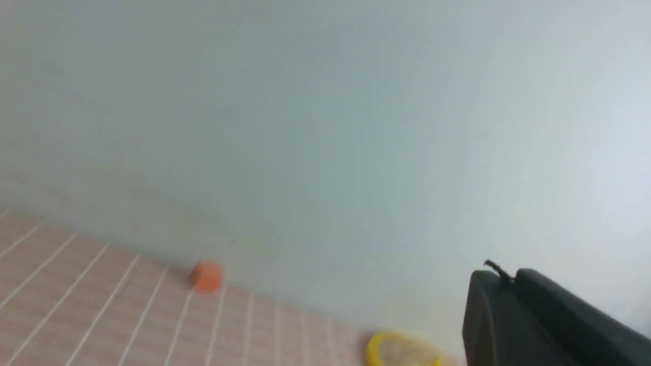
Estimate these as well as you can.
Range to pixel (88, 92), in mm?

599 millimeters.

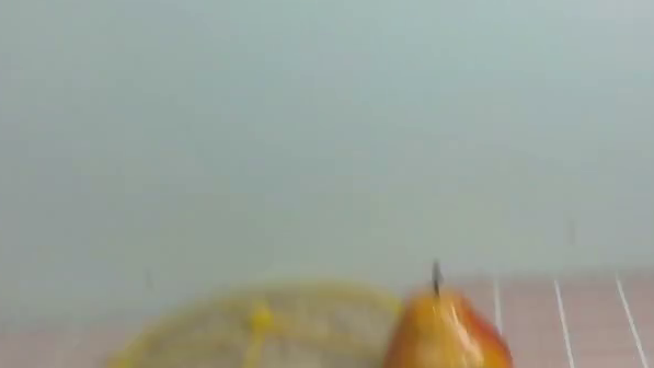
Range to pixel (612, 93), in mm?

751 millimeters.

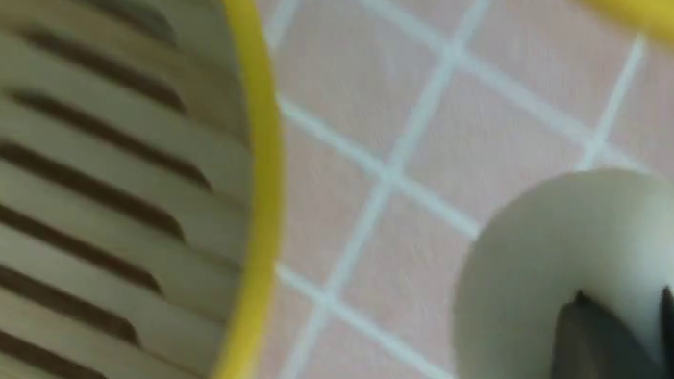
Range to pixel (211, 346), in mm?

211 millimeters.

